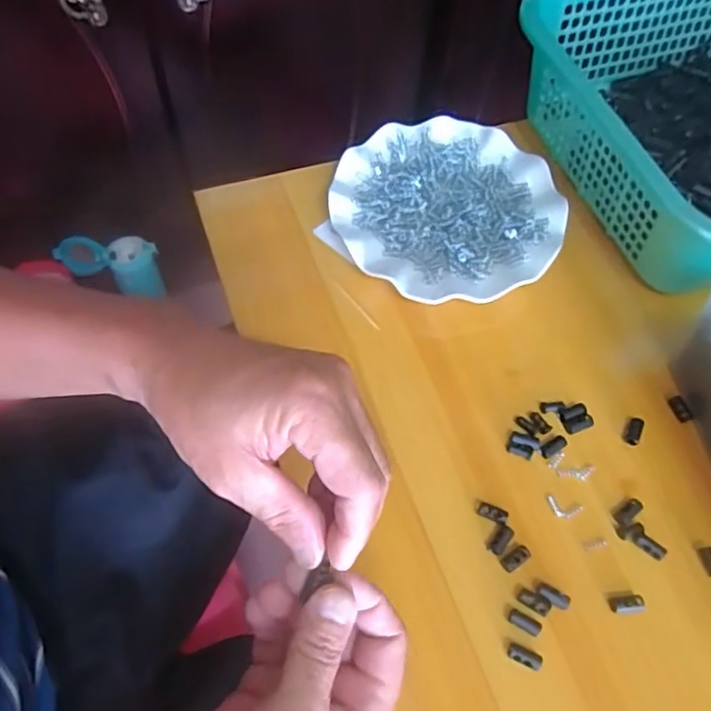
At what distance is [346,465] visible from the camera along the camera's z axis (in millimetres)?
247

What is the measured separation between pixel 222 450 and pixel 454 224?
0.312 m

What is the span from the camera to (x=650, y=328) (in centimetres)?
47.2

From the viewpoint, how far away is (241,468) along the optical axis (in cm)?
25.9

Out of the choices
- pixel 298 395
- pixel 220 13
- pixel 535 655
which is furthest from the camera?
pixel 220 13

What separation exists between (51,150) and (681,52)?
2.278 feet

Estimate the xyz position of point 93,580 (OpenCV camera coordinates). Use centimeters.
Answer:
(-18.8, 16.2, 42.9)

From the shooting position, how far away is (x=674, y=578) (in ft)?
1.240

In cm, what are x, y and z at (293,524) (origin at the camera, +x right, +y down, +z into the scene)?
(-2.8, 7.5, 26.8)

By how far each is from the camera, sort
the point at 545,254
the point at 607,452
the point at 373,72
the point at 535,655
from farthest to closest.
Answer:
1. the point at 373,72
2. the point at 545,254
3. the point at 607,452
4. the point at 535,655

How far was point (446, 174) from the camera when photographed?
52.8cm

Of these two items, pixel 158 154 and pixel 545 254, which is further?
pixel 158 154

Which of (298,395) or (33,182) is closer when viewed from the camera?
(298,395)

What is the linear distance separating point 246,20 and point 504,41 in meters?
0.307

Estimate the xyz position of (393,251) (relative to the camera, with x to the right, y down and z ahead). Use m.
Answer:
(0.029, -0.080, 0.485)

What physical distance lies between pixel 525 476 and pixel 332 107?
0.591 m

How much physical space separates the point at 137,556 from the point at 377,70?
640mm

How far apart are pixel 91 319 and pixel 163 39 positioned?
54.7 centimetres

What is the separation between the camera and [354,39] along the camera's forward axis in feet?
2.492

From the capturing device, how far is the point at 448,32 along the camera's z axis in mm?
761

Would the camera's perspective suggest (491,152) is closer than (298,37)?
Yes

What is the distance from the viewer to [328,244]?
19.82 inches

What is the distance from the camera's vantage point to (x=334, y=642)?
26.4 cm
